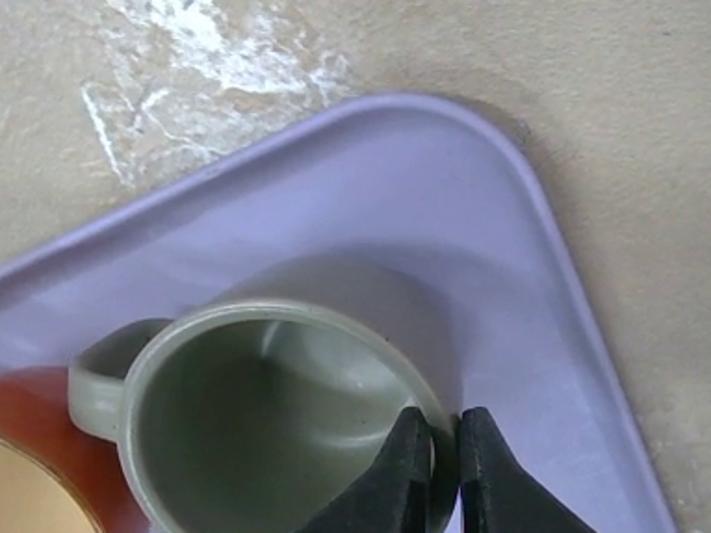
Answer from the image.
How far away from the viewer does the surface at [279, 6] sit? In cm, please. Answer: About 17.3 centimetres.
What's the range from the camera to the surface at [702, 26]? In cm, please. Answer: About 15.8 centimetres.
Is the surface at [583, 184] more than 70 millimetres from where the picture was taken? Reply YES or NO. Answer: YES.
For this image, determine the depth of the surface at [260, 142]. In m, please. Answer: About 0.171 metres.
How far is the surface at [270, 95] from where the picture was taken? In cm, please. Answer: About 17.9 centimetres.
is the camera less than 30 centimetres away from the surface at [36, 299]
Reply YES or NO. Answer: YES.
